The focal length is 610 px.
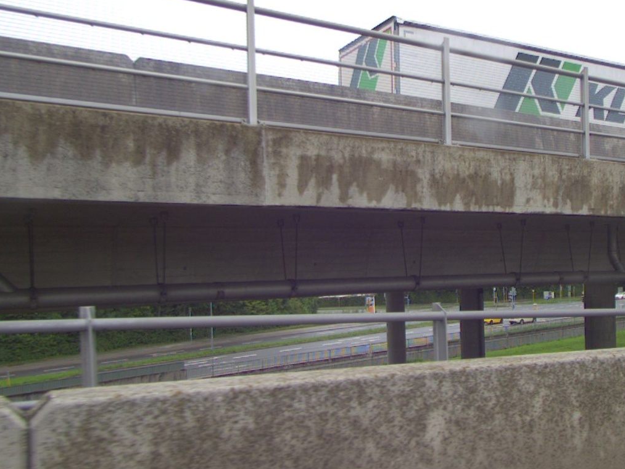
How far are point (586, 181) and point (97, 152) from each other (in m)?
5.75

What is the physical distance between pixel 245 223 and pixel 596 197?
4.80 metres

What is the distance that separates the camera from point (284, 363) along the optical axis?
194 ft

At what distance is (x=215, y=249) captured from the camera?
8.87 m

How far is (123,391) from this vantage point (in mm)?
51543

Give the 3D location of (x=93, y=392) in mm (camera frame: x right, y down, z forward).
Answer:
(-17929, 12485, 50352)

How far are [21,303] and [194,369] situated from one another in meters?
50.5

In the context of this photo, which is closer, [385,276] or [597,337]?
[385,276]

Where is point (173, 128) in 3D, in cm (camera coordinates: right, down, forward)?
(-114, -83, 515)

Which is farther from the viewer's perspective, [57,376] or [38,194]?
[57,376]

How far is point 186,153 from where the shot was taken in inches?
204

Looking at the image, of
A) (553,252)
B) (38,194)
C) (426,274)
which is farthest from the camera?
(553,252)

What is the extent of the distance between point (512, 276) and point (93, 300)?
20.6ft

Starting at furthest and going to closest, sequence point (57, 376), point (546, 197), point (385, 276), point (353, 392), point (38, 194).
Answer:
point (57, 376), point (353, 392), point (385, 276), point (546, 197), point (38, 194)

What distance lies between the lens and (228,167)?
5.36m

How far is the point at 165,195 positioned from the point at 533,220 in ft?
25.1

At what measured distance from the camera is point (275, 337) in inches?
2961

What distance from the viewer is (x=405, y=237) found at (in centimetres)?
1036

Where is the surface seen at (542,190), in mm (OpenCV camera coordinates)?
(2752, -500, 7139)

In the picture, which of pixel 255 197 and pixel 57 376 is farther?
pixel 57 376

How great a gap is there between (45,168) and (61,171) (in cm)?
11

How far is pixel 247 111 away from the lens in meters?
6.52

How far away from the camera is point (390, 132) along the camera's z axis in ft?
21.2
